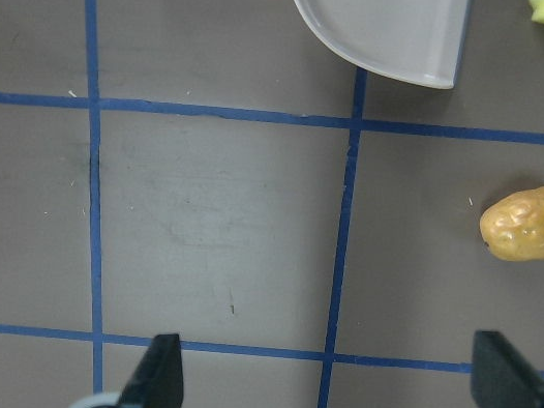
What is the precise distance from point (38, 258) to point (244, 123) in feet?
0.805

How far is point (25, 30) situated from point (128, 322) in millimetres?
289

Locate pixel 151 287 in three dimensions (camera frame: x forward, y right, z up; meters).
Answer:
(0.488, -0.121, -0.084)

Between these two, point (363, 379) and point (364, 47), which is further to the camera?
point (363, 379)

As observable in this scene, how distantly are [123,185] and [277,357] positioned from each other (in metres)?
0.232

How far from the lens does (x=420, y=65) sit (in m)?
0.424

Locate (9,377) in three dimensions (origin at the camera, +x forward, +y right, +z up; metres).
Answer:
(0.519, -0.279, -0.185)

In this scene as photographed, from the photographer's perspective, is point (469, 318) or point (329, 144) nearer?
point (329, 144)

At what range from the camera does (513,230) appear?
1.332ft

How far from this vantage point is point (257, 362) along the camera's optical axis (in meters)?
0.500

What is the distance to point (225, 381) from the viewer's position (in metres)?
0.507

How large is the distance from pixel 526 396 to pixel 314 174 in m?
0.355

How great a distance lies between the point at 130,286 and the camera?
0.489 meters

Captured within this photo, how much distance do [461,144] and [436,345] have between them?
0.205 metres

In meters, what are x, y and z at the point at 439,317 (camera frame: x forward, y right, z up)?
(0.478, 0.168, -0.114)

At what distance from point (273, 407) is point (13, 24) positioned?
0.446m

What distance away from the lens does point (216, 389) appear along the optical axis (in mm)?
510

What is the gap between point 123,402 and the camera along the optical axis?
10.7 cm

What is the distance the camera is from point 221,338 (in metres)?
0.496

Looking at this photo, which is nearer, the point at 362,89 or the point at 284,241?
the point at 362,89

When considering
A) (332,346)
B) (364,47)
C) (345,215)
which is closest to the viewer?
(364,47)

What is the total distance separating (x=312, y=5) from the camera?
42.1 cm

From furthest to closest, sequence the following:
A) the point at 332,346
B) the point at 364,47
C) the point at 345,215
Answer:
the point at 332,346 → the point at 345,215 → the point at 364,47
